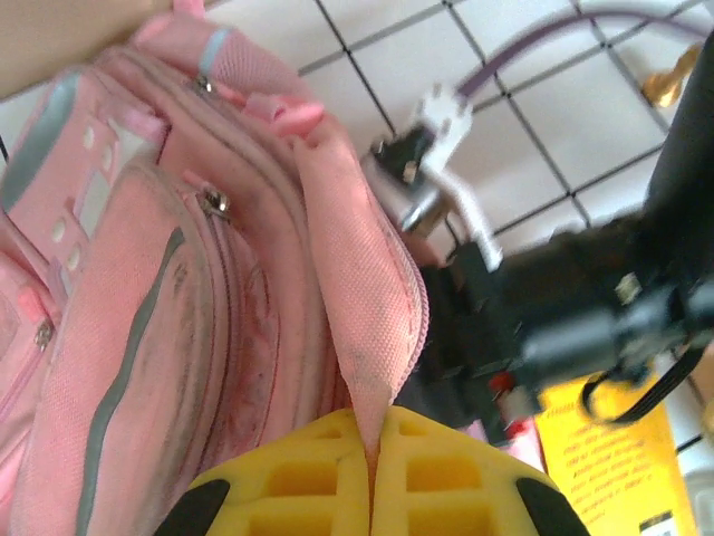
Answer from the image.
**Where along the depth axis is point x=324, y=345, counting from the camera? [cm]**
12.0

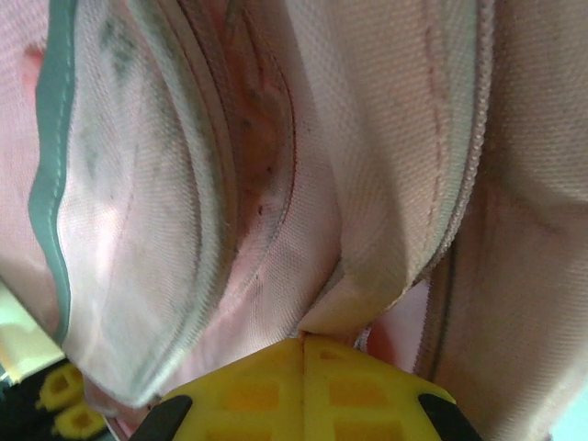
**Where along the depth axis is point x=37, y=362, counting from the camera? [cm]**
59.9

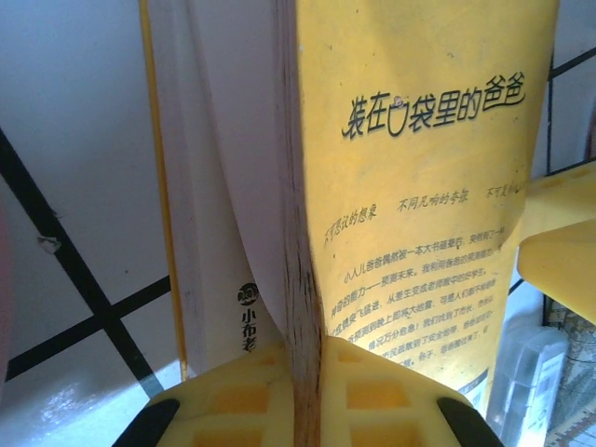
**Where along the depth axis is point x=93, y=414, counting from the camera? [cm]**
8.8

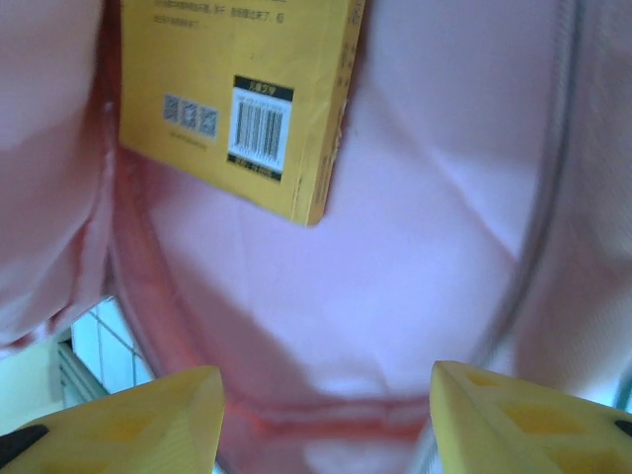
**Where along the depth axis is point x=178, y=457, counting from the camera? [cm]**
6.7

